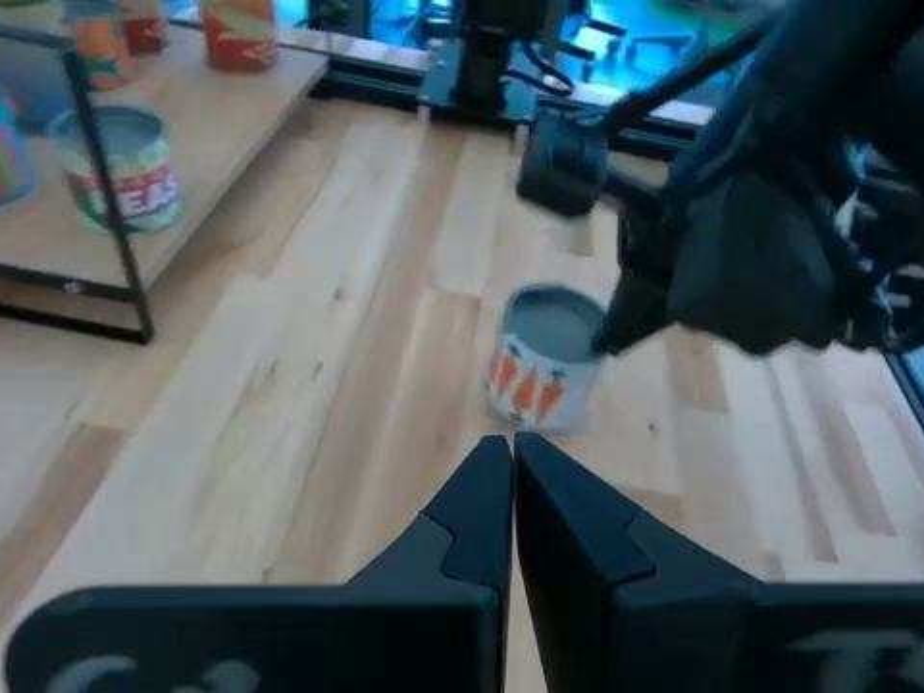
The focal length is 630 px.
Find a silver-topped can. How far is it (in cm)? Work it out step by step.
Pixel: (543, 372)
Opposite edges: (498, 343), (597, 374)
Size in pixels = √((597 − 498)² + (374 − 343)²) = 104 px
Actual size ≈ 5.9 cm
Depth = focal length × actual size / size in pixels = 630 × 5.9 / 104 = 35.7 cm
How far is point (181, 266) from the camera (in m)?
0.45
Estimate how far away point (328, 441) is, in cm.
35.7
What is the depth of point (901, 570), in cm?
34.7
